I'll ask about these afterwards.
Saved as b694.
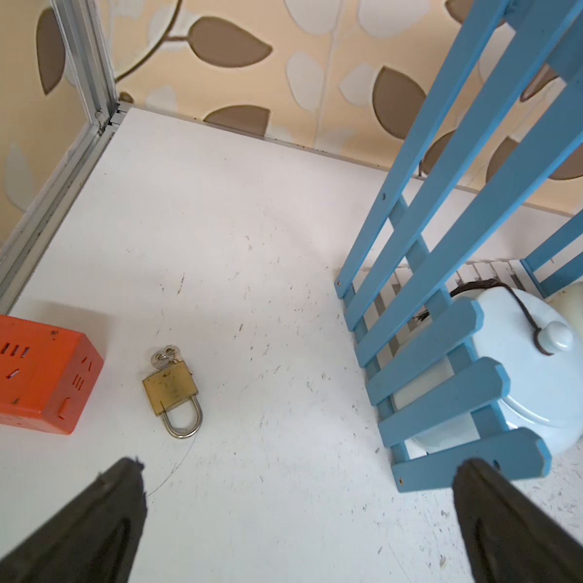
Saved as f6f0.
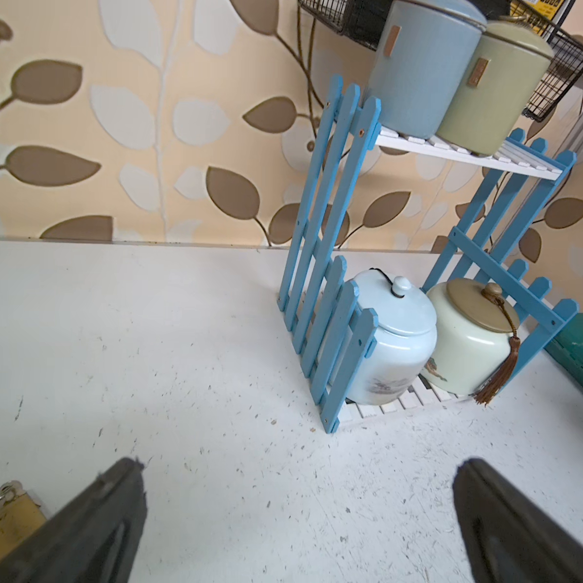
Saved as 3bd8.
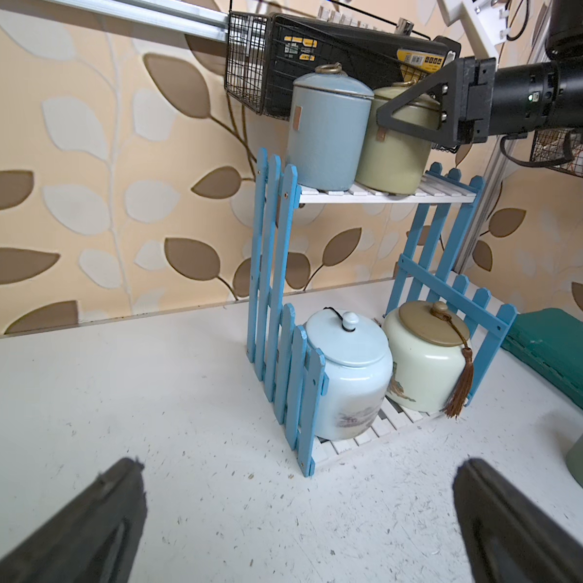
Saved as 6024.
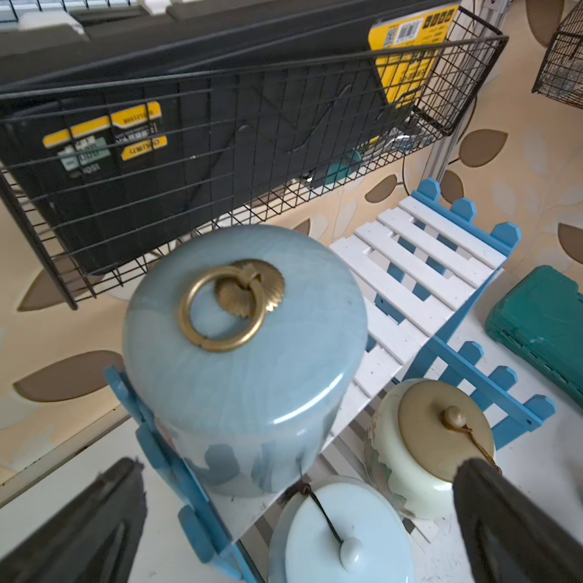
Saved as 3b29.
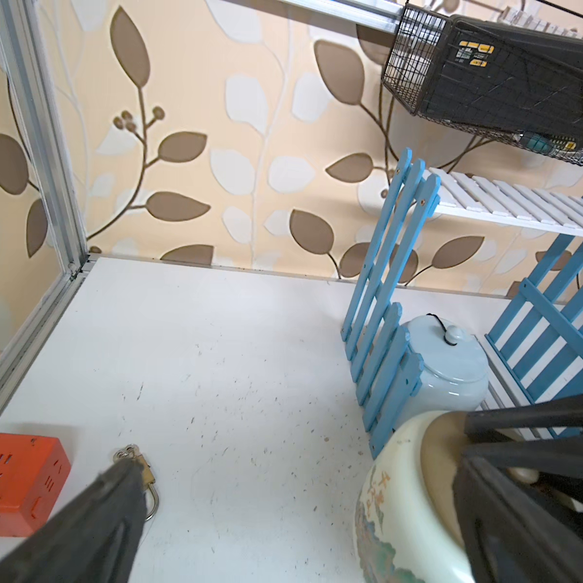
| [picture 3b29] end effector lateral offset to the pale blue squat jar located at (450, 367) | right by 6.4in |
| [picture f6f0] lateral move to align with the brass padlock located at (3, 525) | left by 8.5in |
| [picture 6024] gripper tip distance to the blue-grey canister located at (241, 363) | 1.4in |
